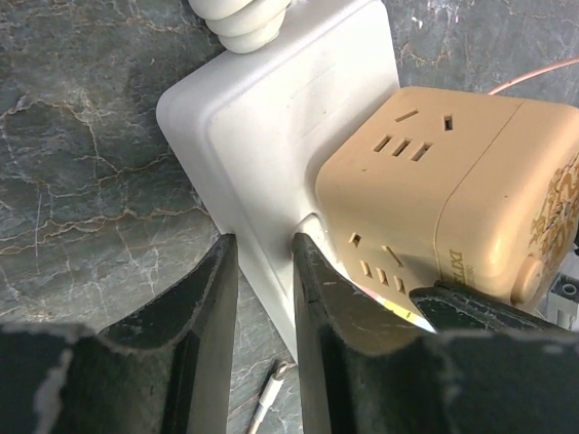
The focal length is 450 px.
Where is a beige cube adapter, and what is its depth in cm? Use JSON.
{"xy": [451, 182], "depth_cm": 11.5}
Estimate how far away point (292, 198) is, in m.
0.14
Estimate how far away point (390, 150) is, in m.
0.13
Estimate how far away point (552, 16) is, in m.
0.29
